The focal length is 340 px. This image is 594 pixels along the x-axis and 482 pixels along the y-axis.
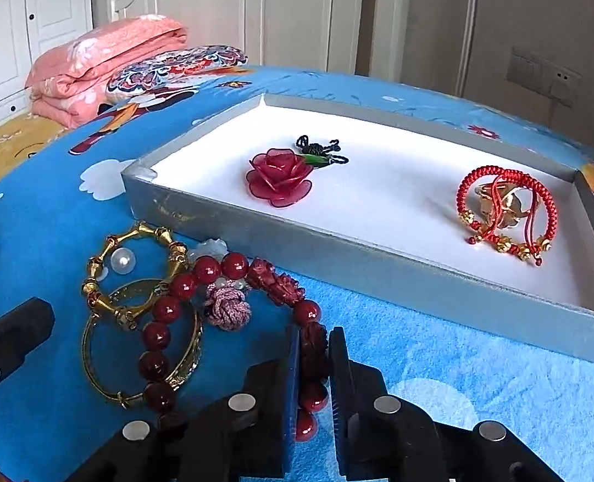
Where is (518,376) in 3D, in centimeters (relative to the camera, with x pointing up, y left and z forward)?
(-5.7, -9.5, 11.4)

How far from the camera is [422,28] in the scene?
0.669 metres

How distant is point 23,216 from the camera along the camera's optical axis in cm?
20.9

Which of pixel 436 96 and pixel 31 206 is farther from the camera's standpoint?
pixel 436 96

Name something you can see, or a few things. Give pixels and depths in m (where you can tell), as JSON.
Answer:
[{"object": "gold bangle", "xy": [140, 338]}, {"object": "red bead bracelet", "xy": [223, 319]}, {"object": "grey tray", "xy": [366, 272], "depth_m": 0.140}, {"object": "blue bedspread", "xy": [503, 387], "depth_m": 0.111}]

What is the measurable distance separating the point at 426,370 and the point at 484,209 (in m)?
0.117

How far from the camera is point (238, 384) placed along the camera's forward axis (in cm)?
11.8

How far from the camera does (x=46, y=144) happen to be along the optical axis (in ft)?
2.665

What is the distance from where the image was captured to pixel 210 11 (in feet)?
3.152

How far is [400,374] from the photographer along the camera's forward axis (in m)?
0.120

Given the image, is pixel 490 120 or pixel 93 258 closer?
pixel 93 258

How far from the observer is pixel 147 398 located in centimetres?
10.1

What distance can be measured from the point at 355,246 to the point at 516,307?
0.236ft

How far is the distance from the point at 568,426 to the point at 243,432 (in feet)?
0.431

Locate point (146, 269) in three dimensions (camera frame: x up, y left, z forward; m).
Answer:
(-0.014, 0.078, 0.164)

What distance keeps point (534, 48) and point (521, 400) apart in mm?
788

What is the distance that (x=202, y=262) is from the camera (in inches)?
5.30
